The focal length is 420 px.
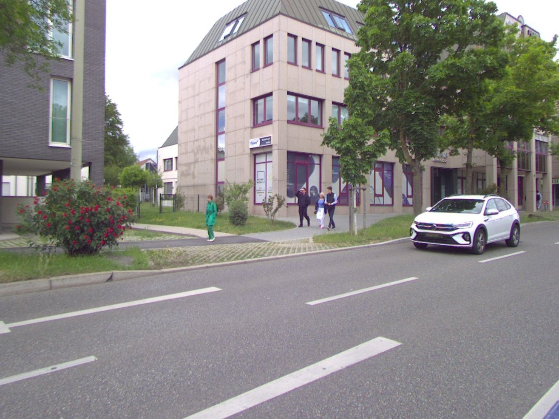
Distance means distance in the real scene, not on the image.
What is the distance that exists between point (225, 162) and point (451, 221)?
1805 centimetres

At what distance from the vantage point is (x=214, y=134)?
28.5 m

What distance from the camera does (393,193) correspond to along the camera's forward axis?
31085 mm

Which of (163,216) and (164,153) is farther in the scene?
(164,153)

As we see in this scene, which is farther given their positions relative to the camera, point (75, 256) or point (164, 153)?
point (164, 153)

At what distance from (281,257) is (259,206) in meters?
15.8

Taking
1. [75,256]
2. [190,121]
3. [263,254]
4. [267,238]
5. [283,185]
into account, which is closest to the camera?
[75,256]

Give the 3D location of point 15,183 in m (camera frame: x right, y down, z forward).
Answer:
(-24.11, -2.22, 36.23)

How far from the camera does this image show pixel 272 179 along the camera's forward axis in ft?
79.7

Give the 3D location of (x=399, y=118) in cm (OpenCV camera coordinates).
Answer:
(521, -383, 1897)

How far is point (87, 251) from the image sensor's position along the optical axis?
8.52 m

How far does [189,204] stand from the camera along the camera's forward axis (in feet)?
102

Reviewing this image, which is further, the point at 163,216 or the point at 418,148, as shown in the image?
the point at 163,216

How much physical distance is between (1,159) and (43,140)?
83.9 inches

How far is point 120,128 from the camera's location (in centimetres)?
5603

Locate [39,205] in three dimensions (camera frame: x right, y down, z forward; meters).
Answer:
(-4.82, -0.07, 8.04)

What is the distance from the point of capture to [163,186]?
5945 cm

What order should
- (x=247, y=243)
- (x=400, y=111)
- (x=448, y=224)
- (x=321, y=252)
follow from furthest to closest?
(x=400, y=111) > (x=247, y=243) > (x=448, y=224) > (x=321, y=252)

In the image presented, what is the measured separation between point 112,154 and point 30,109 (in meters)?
43.9

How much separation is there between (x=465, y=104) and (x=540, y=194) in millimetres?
27983

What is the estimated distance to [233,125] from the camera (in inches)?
1052

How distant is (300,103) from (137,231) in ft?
48.0

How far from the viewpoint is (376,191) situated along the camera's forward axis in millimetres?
29784
